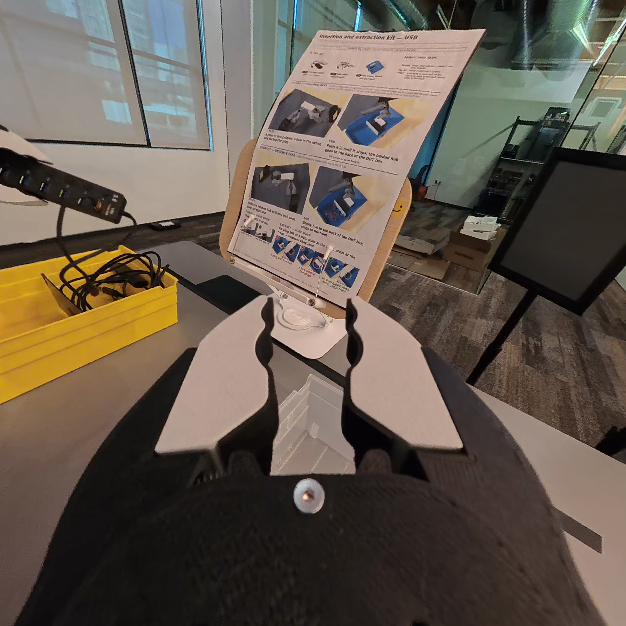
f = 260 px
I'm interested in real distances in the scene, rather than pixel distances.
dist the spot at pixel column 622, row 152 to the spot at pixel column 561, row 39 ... 3.5m
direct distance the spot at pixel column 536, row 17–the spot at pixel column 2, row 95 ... 6.5m
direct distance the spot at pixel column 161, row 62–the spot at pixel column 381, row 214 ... 3.4m
